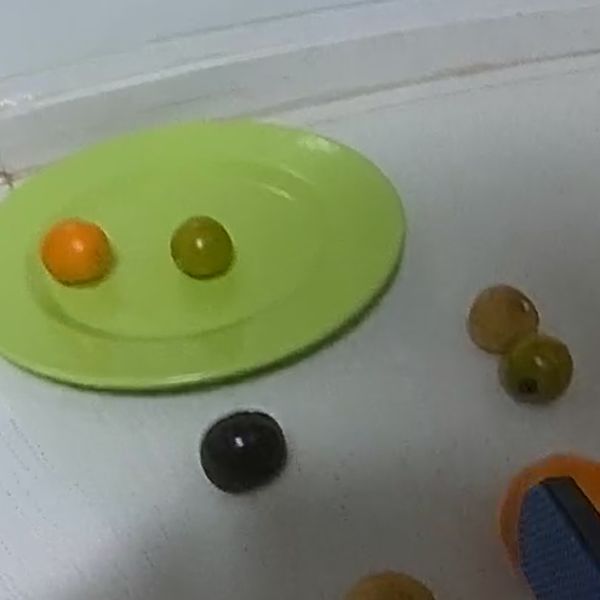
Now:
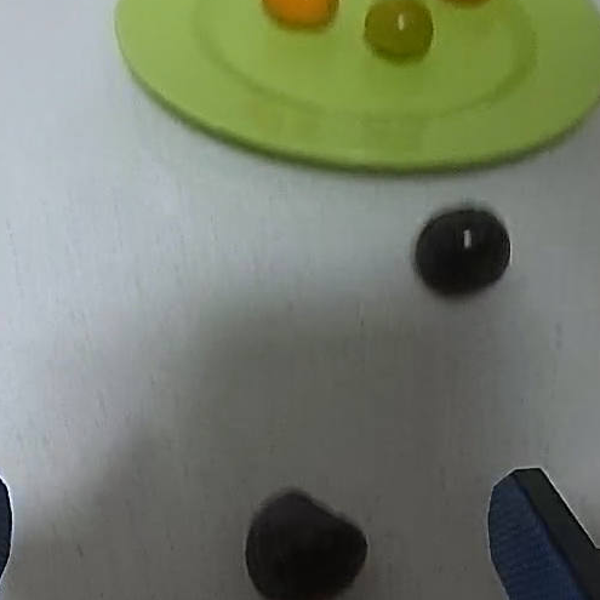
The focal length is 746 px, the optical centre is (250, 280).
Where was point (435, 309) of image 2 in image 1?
[228, 505]
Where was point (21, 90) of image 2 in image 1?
out of view
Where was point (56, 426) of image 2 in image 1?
out of view
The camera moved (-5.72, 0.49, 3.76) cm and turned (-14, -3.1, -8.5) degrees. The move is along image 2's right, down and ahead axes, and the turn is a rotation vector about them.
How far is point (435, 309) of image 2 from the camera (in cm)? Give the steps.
Same point in image 1: (228, 505)
Lens distortion: too large to triangulate
Estimated depth ≈ 22.6 cm
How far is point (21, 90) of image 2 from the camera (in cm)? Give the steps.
Same point in image 1: out of view, so can't triangulate
Estimated depth ≈ 30.8 cm
